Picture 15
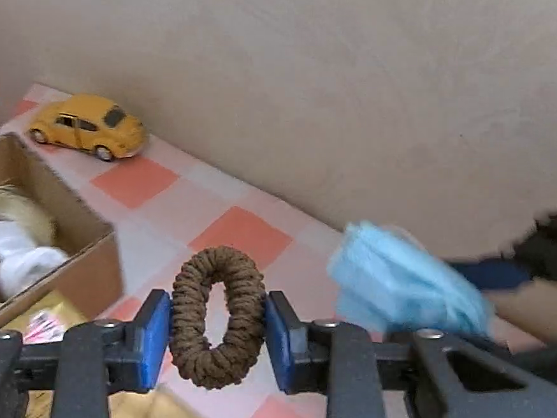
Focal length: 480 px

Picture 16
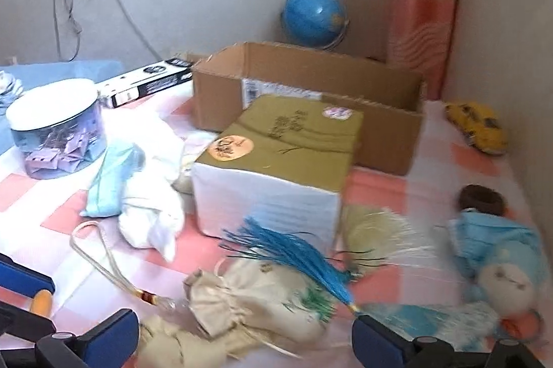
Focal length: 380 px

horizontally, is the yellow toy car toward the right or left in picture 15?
left

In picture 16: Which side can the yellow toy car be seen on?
right

